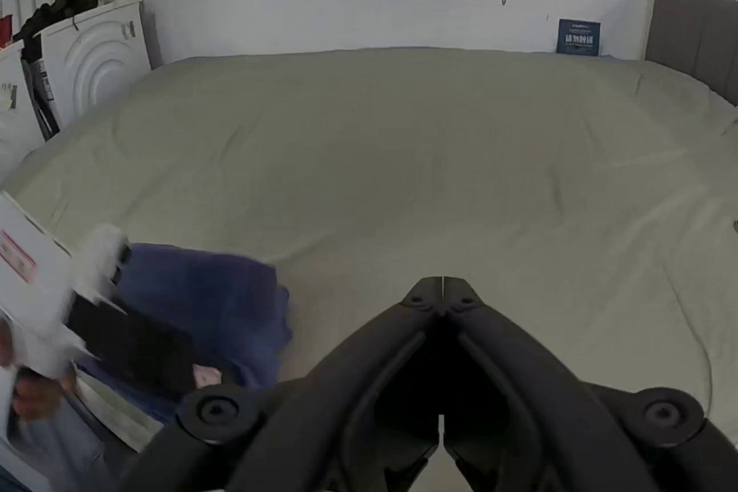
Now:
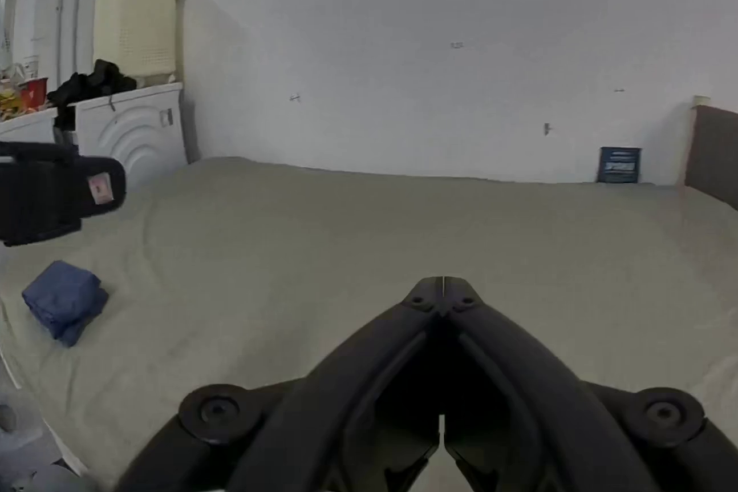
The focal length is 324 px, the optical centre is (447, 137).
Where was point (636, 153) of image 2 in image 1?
[595, 27]
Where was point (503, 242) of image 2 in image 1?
[457, 87]
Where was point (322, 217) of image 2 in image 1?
[281, 83]
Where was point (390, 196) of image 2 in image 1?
[348, 63]
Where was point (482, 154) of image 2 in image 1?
[439, 26]
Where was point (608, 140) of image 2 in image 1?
[567, 13]
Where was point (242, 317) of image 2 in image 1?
[199, 163]
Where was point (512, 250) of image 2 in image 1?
[465, 92]
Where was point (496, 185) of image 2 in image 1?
[453, 51]
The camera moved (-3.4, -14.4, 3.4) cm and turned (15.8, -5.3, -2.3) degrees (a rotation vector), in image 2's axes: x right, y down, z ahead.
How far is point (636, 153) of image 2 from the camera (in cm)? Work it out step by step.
In image 1: (595, 27)
Lens distortion: too large to triangulate
Depth by eye ≈ 111.7 cm
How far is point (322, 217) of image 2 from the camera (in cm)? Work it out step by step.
In image 1: (281, 83)
Lens distortion: too large to triangulate
Depth by eye ≈ 78.7 cm
